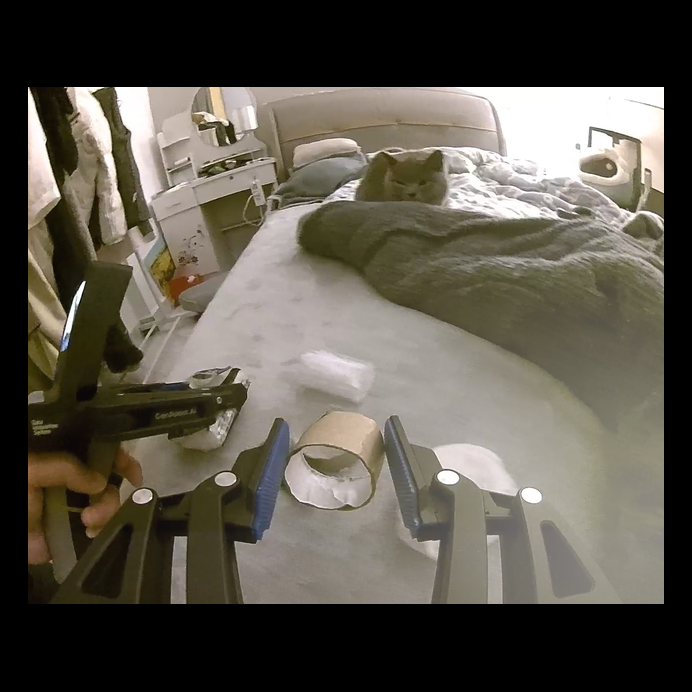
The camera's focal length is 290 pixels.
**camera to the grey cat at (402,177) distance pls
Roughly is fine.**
403 mm

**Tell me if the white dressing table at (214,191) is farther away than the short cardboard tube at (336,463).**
yes

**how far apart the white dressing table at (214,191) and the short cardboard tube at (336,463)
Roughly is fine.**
1693 mm

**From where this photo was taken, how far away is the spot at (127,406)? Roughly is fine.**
114 mm

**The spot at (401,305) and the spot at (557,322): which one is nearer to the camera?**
the spot at (557,322)

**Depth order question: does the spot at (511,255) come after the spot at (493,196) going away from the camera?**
no

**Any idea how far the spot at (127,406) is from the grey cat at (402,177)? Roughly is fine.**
465 mm

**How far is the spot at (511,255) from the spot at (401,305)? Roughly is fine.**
162 mm

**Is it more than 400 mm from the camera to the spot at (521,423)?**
no

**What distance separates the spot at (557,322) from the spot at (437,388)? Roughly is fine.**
119 mm

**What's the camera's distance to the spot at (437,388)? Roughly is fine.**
234 mm

